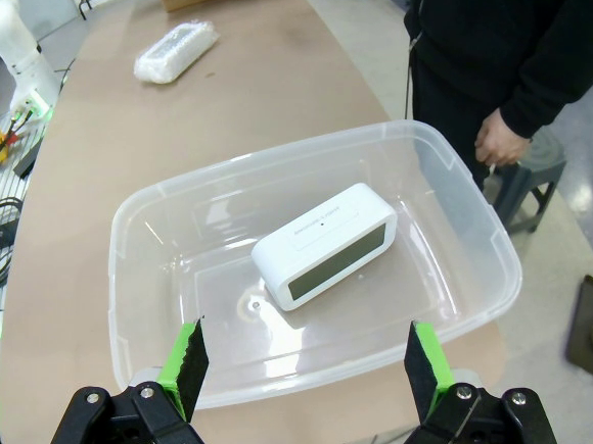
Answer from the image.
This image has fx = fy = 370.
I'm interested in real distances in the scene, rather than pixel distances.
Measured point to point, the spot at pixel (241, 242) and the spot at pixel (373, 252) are 15 cm apart.
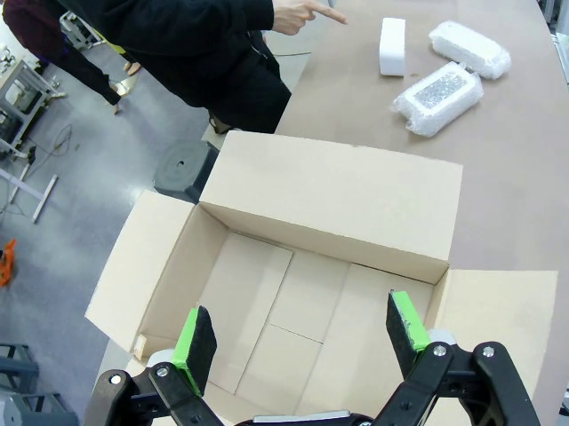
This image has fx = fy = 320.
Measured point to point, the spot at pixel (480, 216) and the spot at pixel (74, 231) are 252 cm apart.
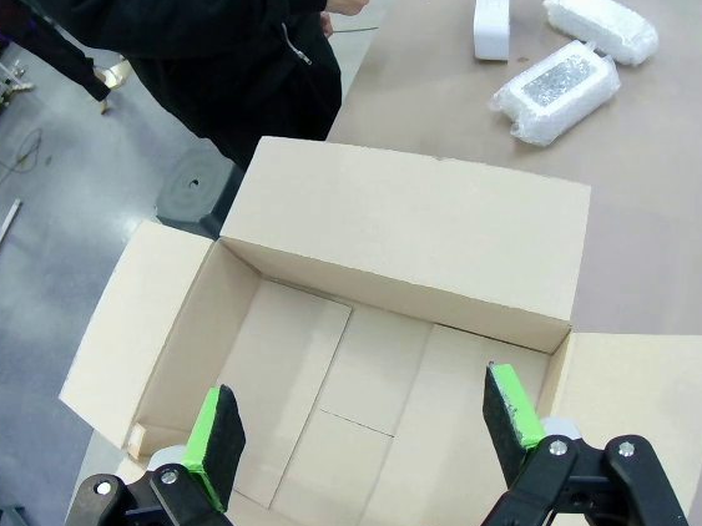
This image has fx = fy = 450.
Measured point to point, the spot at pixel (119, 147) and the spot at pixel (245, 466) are 232 cm apart.
